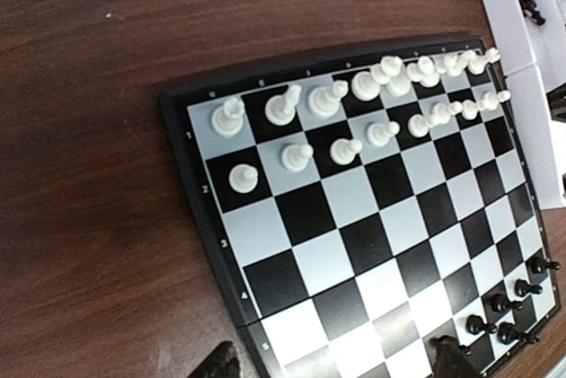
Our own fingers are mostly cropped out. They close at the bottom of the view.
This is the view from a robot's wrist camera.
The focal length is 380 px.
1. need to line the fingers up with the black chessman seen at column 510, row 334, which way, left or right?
right
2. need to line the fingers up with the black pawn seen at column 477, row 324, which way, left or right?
right
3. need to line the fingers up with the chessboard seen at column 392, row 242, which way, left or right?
right
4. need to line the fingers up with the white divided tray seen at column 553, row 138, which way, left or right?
right
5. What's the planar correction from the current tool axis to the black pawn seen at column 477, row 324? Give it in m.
0.106 m right, then 0.128 m down
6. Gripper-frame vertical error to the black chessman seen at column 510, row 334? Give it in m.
0.149 m down
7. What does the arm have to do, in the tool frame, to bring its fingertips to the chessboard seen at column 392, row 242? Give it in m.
0.036 m right, then 0.060 m down, then 0.140 m forward
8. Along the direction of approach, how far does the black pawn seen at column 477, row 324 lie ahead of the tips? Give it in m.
0.123 m
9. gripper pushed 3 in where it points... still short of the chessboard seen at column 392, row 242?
yes
